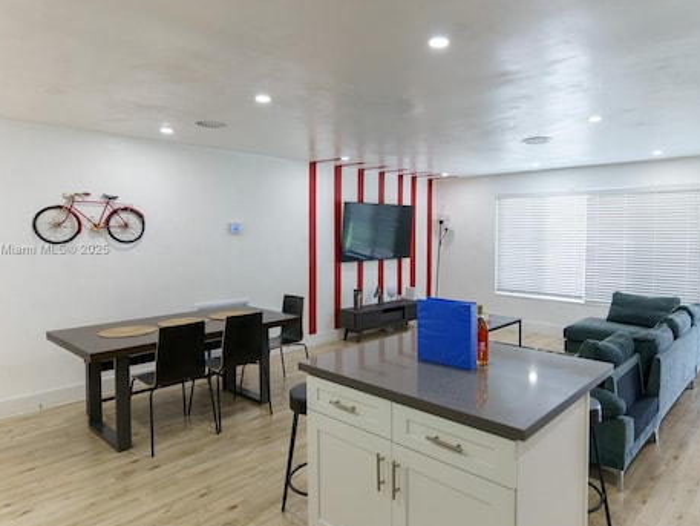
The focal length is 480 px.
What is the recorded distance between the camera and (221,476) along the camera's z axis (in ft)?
10.7

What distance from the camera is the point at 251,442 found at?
3718 mm

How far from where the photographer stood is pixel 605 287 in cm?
633

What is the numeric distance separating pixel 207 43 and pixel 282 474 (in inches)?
102

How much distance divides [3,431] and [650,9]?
5.12 meters

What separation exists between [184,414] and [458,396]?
10.3 feet

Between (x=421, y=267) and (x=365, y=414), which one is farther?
(x=421, y=267)

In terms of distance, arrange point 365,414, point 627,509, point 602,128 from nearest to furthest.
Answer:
point 365,414 < point 627,509 < point 602,128

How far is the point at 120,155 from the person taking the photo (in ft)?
16.1

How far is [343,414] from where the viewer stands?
2200 millimetres

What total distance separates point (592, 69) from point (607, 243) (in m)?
4.38

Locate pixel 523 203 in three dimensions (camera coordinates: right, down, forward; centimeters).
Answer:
(270, -93, 720)

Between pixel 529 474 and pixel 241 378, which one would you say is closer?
pixel 529 474

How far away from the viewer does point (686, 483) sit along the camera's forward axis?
2817mm

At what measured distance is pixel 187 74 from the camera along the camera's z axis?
9.56 ft

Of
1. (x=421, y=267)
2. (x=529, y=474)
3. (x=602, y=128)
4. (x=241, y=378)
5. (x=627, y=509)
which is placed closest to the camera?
(x=529, y=474)

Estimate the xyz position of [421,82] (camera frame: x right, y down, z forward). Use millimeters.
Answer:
(446, -1109, 2884)

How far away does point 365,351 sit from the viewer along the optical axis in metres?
2.57

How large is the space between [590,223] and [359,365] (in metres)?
5.40

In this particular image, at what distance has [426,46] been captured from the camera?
234 centimetres

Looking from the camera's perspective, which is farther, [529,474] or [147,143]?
[147,143]

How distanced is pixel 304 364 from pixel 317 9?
1.58 m

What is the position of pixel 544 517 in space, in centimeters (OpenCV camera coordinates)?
(73, 95, 176)
